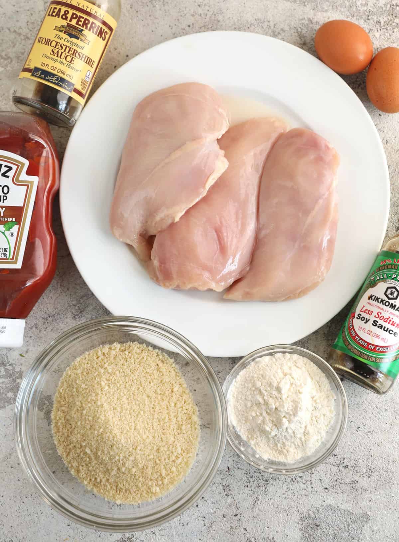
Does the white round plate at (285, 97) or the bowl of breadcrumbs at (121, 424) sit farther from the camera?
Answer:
The white round plate lies farther out.
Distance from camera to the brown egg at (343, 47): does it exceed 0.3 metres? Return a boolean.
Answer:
True
